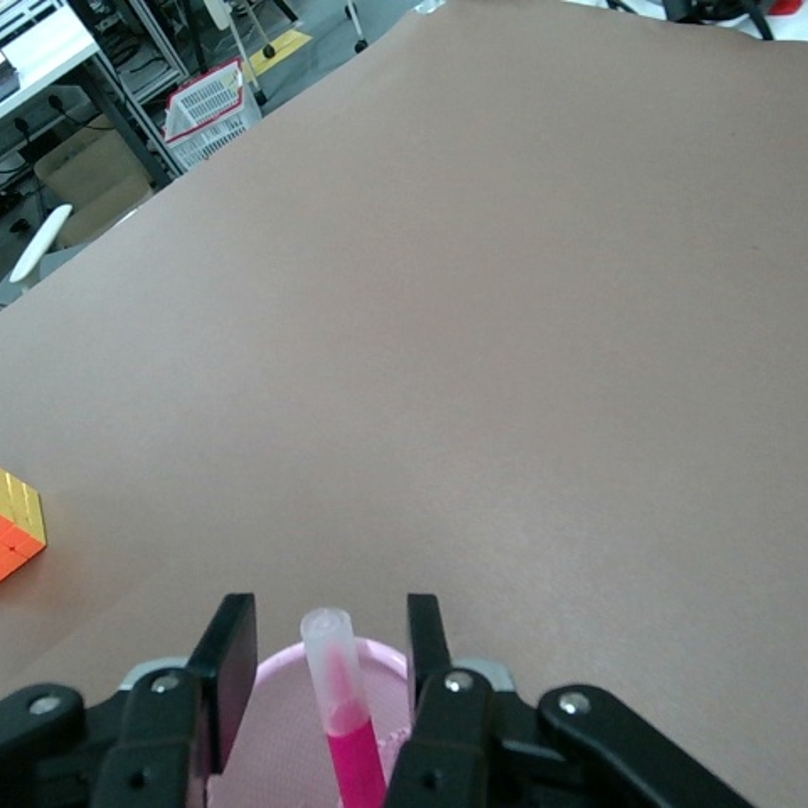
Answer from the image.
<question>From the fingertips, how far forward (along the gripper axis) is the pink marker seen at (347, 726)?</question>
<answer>0.021 meters.</answer>
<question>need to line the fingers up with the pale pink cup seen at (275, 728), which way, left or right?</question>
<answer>Hmm, left.</answer>
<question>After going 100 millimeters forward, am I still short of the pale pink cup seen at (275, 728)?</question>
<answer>No</answer>
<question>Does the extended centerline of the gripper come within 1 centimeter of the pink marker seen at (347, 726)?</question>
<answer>No</answer>
